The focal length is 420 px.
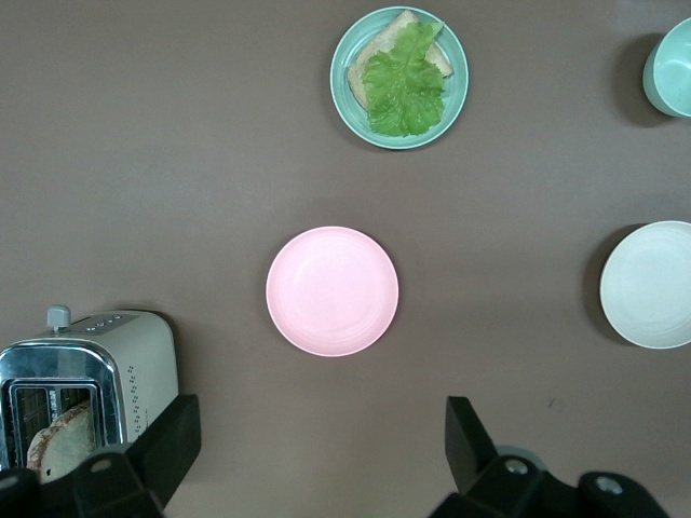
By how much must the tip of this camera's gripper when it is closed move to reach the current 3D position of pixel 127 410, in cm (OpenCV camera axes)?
(-25.9, 11.7, 34.3)

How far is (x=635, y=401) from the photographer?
0.674 m

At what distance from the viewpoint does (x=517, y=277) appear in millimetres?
650

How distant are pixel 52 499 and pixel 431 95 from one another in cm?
59.9

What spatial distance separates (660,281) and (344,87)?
1.837 feet

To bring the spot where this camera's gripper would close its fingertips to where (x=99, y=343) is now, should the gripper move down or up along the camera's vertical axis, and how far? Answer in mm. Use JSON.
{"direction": "down", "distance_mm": 34}

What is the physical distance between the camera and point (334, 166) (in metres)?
0.630

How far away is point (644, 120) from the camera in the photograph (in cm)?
62.3

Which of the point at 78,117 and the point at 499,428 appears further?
the point at 499,428

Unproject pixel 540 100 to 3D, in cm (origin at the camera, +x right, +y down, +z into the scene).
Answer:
(28.6, -24.3, 61.9)

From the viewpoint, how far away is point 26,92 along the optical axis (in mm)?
613

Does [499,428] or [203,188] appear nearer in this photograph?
[203,188]

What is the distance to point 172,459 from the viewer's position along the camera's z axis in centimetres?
13.0

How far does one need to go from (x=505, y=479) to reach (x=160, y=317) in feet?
2.078

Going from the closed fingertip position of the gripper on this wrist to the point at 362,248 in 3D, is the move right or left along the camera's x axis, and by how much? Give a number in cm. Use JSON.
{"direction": "right", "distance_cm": 3.1}

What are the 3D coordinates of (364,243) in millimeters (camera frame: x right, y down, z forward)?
(23, -31, 633)

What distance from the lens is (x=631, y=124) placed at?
2.048 feet

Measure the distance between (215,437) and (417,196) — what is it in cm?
50.3

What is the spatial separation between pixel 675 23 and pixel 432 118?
38.3 centimetres

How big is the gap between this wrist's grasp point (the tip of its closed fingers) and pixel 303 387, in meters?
0.527

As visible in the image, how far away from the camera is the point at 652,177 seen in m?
0.633

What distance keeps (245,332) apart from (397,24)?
1.658 feet

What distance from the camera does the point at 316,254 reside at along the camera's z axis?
643mm

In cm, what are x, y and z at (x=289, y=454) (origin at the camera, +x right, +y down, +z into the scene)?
(-9.6, 31.3, 68.2)

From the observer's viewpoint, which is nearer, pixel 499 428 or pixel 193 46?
pixel 193 46
